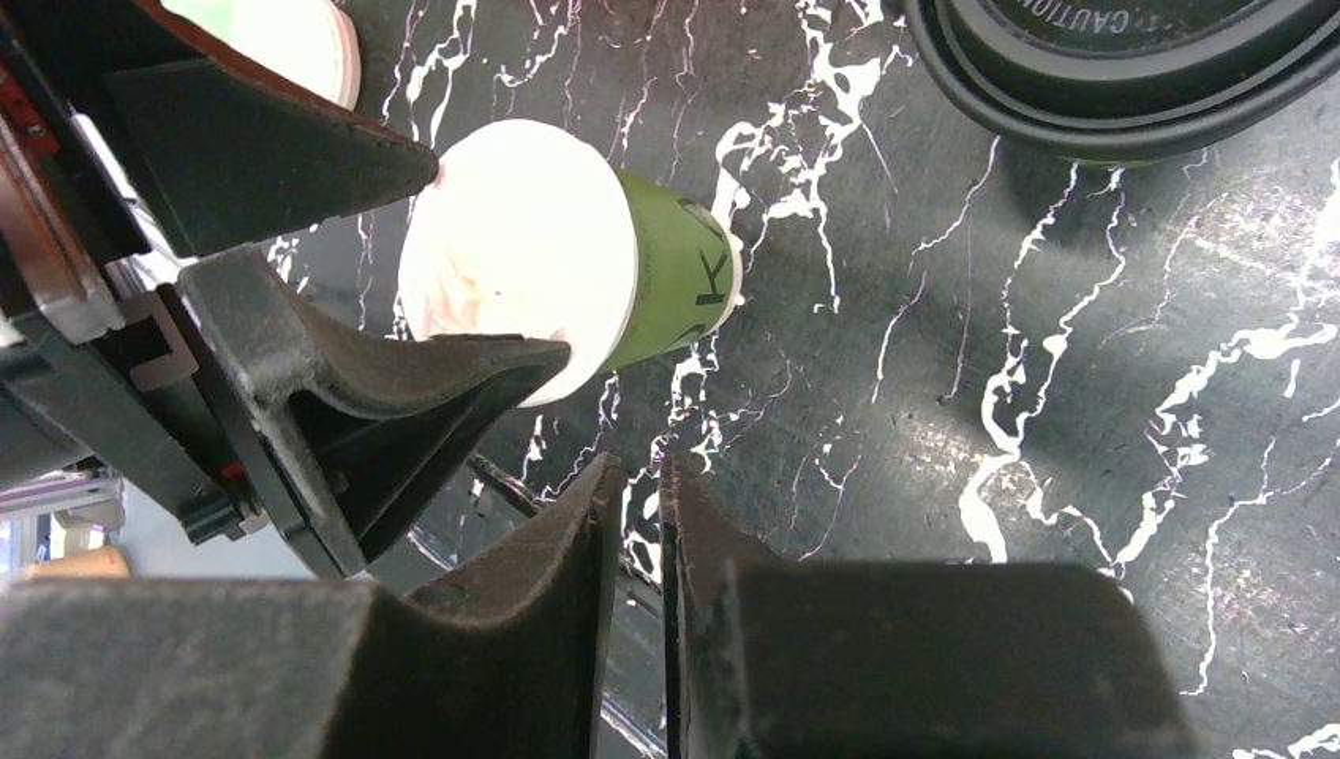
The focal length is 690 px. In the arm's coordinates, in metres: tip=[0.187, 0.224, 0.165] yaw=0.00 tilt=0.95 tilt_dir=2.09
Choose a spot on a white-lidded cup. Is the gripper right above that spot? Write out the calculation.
White-lidded cup: at (560, 252)
Where the gripper would land: (861, 401)
Gap right in the picture ≈ -0.053 m
Gap up in the picture ≈ 0.053 m
Picture right, in the arm's axes = (cos(yaw), sin(yaw)) = (cos(0.00), sin(0.00)) = (1.000, 0.000)
Picture up, in the arm's axes = (-sin(yaw), cos(yaw)) = (0.000, 1.000)
Move = gap right × picture right + gap up × picture up = -0.053 × (1.000, 0.000) + 0.053 × (0.000, 1.000) = (-0.053, 0.053) m
Goal = tip + move = (0.187, 0.224) + (-0.053, 0.053) = (0.134, 0.277) m
Distance to move = √((-0.053)² + 0.053²) = 0.075 m
Lined up (within 0.02 m)? 0.075 ≥ 0.02, so no
